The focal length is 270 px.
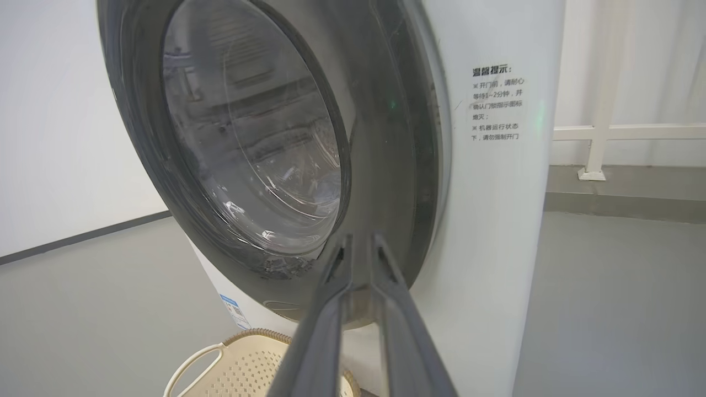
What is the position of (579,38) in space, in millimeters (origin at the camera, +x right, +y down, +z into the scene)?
(573, -402, 667)

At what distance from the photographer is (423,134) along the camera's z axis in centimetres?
15.9

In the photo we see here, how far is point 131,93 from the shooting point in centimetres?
34.5

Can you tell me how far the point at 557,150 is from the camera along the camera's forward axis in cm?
81.6

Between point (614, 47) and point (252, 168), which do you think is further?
point (614, 47)

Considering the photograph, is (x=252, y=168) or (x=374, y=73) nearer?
(x=374, y=73)

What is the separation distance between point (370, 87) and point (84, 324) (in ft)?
3.58

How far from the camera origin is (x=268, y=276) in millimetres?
366

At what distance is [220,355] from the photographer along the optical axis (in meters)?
0.44

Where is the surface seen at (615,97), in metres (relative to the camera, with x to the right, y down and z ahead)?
(0.674, -0.255, 0.673)

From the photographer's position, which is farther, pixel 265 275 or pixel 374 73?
pixel 265 275

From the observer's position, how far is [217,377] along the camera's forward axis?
1.417 ft

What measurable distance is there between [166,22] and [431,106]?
308 millimetres

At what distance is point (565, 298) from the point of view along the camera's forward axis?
554mm

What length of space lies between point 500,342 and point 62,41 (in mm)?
1867

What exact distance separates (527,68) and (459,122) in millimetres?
48

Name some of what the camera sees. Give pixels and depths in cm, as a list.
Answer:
- cream perforated plastic basket (237, 364): 45.9 cm

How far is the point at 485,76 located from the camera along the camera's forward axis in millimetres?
164
